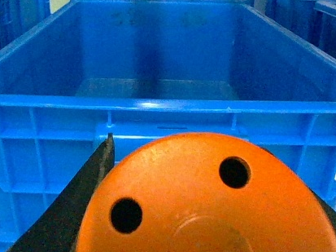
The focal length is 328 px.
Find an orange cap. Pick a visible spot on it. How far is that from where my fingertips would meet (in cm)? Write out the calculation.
Where the fingertips would meet: at (172, 152), depth ≈ 10.1 cm
Orange cap: at (203, 209), depth ≈ 6.2 cm
Forward = object depth − fingertip depth = 6.2 − 10.1 = -3.9 cm
Right of the fingertips ≈ 0.2 cm
Down from the fingertips ≈ 0.2 cm
Straight-line distance = √(forward² + right² + down²) = √((-3.9)² + 0.2² + 0.2²) = 3.9 cm
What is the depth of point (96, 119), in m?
0.22
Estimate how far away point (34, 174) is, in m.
0.24
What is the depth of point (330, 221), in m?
0.07
